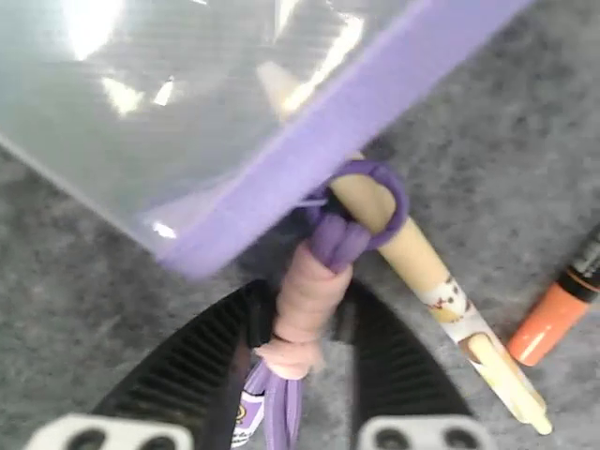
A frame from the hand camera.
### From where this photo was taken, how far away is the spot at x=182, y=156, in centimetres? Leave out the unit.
10

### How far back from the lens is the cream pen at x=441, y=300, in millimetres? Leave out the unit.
107

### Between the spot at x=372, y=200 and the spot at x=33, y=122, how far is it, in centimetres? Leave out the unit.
8

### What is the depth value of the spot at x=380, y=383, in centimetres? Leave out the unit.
9

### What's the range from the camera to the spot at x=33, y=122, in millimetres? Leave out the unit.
95

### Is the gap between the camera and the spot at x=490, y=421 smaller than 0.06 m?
No.

